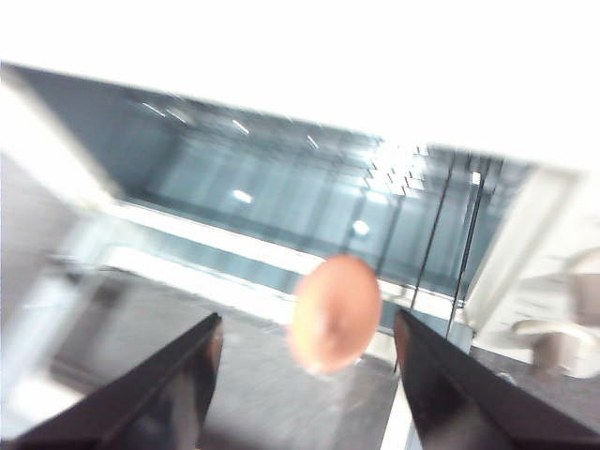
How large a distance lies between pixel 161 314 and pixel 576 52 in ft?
0.995

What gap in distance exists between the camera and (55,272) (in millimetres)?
359

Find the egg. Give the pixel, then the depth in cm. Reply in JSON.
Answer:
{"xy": [336, 315], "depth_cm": 21.4}

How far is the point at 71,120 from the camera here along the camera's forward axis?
0.277 metres

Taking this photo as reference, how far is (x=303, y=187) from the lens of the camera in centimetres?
34.3

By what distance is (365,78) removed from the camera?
13.0cm

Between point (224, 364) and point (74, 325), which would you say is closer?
point (224, 364)

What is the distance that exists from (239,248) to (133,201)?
0.090 m

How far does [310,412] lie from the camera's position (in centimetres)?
27.8

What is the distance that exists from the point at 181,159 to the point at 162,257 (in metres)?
0.088

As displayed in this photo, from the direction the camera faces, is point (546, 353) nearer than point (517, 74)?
No

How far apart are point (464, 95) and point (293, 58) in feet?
0.180

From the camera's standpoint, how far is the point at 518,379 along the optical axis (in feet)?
0.891

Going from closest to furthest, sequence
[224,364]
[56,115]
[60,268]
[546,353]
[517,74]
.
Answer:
[517,74] → [546,353] → [56,115] → [224,364] → [60,268]

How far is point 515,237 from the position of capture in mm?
152

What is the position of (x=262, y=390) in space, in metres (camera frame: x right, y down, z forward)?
(-0.030, 0.114, 0.289)

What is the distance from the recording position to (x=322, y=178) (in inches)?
13.52

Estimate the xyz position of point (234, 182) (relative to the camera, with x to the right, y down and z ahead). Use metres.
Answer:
(-0.061, -0.035, 0.356)
